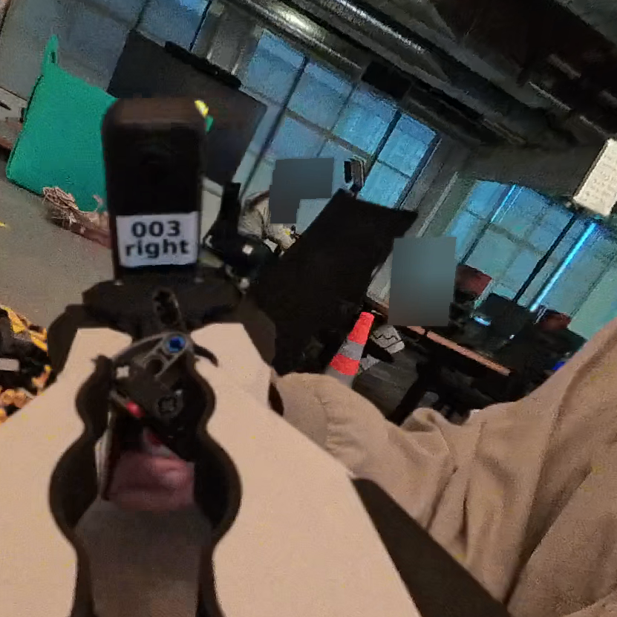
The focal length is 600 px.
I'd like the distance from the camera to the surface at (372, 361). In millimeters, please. 4486 mm, roughly.
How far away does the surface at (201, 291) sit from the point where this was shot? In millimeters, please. 294 mm from the camera.
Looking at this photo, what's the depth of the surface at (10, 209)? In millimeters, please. Estimated at 1013 mm.
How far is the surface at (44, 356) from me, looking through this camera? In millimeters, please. Roughly 444 mm.
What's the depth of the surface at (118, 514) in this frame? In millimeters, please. I'd estimate 331 mm.
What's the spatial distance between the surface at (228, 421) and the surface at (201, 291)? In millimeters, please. About 193 mm apart.
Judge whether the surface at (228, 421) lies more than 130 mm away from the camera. nope
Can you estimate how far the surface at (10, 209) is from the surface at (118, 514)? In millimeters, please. I get 855 mm.
